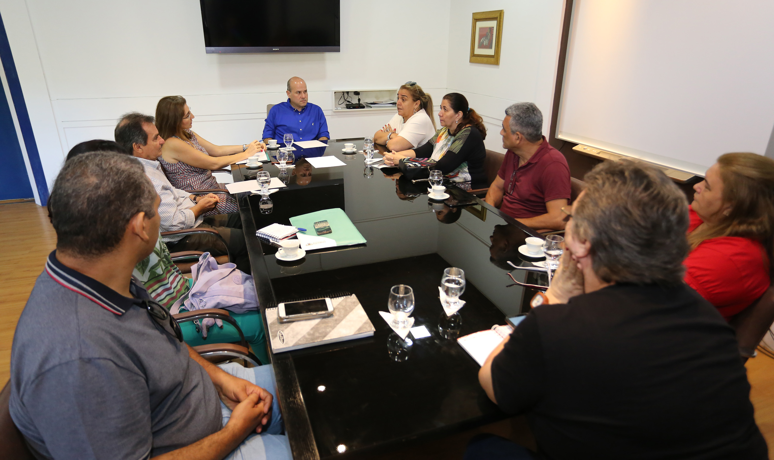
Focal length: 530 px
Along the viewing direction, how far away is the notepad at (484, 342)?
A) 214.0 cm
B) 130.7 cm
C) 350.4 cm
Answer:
B
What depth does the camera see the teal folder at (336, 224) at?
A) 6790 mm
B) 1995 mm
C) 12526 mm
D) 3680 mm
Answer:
B
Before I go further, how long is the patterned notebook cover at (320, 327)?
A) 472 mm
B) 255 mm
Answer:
B
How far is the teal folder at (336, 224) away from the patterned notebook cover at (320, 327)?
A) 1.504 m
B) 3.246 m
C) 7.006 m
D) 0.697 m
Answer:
D
